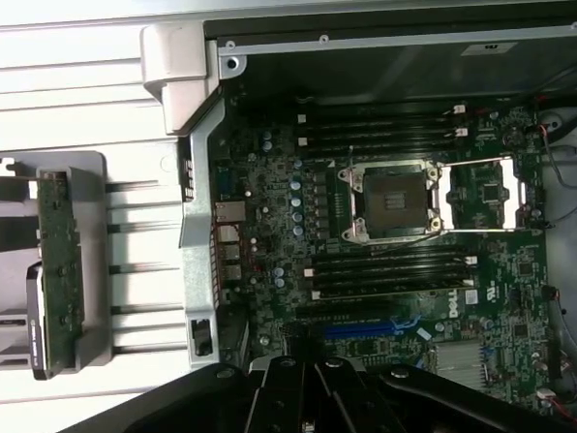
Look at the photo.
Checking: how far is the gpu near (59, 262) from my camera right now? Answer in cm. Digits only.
30.5
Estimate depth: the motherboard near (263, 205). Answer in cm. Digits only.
35.3
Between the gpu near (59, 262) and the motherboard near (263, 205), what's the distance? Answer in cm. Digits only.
17.7
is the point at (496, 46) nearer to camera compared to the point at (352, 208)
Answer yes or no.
yes
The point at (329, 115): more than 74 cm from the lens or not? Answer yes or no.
no
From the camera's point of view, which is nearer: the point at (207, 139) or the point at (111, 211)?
point at (207, 139)
